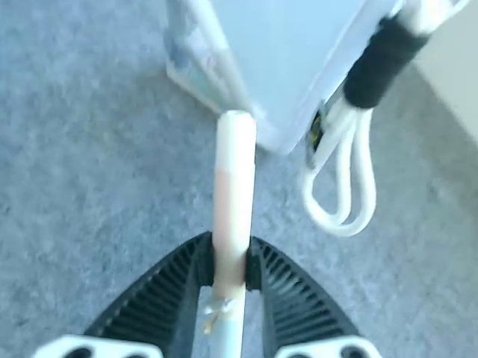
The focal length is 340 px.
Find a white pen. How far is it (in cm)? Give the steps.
Position in the image: (235, 171)
Edge pixels: (212, 233), (249, 236)
Span in the image = sqrt((249 - 212)^2 + (236 - 233)^2) = 37 px
Actual span ≈ 1.3 cm
Distance from the camera = focal length * actual span / span in the image = 340 * 1.3 / 37 = 11.9 cm
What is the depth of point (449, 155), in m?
0.383
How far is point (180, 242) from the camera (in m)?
0.222
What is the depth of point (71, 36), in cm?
26.1
